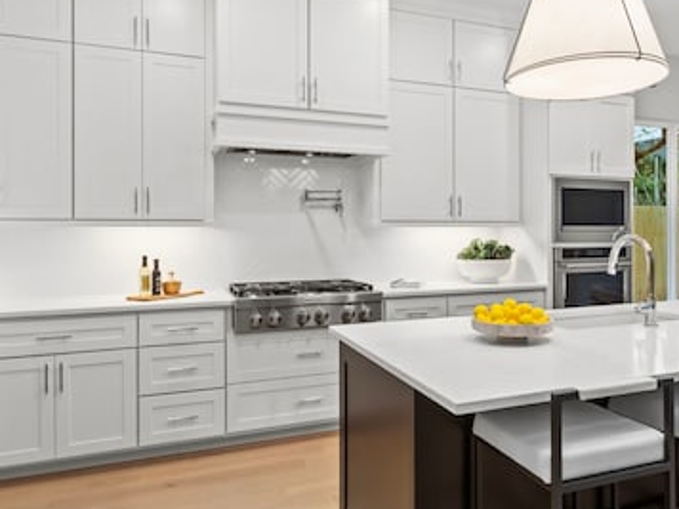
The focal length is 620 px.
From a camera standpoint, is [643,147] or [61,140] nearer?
[61,140]

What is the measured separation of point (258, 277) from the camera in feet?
13.9

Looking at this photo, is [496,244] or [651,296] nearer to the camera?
[651,296]

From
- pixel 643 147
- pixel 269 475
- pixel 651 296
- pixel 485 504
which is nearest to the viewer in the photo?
pixel 485 504

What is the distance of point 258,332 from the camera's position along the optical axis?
3.68 meters

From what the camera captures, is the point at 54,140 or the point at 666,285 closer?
the point at 54,140

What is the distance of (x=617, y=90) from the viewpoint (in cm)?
214

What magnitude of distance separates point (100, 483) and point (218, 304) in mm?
1048

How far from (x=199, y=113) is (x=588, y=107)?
2.71 m

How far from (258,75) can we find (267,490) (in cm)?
227

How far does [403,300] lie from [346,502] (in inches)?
64.4

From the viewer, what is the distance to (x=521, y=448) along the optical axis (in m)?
1.58

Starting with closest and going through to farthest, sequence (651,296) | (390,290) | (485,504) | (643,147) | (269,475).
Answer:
1. (485,504)
2. (651,296)
3. (269,475)
4. (390,290)
5. (643,147)

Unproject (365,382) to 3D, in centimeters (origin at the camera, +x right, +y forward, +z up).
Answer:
(10, 225, -46)

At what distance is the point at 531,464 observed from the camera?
1.55 metres

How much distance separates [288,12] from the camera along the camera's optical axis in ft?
12.1

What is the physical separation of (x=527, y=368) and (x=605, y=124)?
10.8 ft

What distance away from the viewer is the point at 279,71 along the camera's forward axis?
371cm

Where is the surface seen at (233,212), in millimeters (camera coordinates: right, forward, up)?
(-674, 4184, 283)

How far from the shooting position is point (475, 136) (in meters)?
4.31

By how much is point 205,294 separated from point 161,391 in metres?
0.65

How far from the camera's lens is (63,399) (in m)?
3.42

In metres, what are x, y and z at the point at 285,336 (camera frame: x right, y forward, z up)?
(-0.30, 3.74, -0.48)
